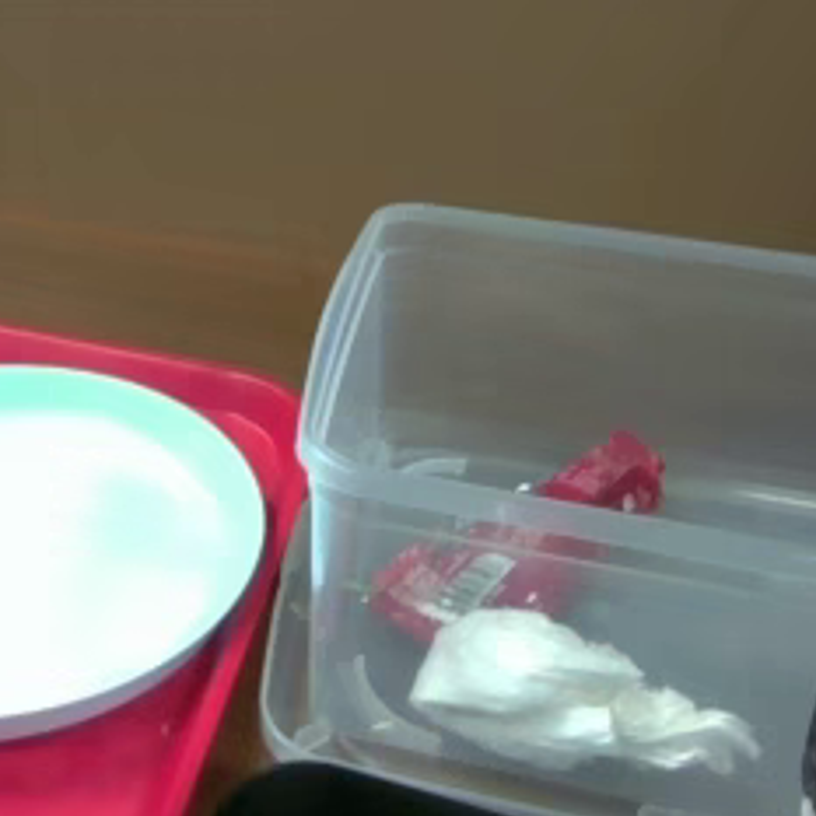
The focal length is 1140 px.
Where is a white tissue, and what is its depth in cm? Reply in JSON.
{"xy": [527, 688], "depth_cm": 29.5}
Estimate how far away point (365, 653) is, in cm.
31.7
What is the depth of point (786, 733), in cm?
27.7
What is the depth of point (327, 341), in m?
0.324
